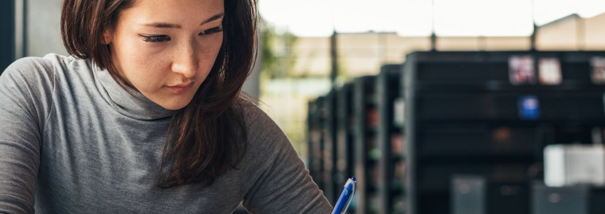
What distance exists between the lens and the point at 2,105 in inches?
40.5

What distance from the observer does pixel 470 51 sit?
864 cm

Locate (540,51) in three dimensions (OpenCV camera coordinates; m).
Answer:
(2.41, -0.57, 8.58)

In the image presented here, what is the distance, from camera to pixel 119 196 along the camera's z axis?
1.07 m

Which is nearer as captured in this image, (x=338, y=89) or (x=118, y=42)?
(x=118, y=42)

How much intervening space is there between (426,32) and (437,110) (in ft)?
22.1

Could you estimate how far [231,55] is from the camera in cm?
116

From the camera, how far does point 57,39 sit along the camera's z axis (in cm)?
373

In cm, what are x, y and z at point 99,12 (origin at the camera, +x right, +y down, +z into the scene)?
(-25, -12, 102)

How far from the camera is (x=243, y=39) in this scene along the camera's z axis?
1168 mm

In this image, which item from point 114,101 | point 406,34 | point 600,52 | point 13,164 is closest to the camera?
point 13,164

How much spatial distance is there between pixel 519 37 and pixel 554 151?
973 cm

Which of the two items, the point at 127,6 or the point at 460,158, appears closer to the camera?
the point at 127,6

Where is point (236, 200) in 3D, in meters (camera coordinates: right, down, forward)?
(-0.09, 0.13, 1.18)

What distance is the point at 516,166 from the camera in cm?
887

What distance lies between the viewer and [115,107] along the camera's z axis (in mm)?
1122

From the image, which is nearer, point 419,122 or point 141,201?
point 141,201

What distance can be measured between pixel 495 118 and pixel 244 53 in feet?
25.4

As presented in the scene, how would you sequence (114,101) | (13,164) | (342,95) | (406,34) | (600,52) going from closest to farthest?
(13,164) < (114,101) < (600,52) < (342,95) < (406,34)

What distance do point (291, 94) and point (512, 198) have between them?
8758mm

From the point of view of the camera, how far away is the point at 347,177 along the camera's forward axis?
1087cm

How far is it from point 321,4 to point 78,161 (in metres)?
14.2

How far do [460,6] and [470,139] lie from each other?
6.80 m
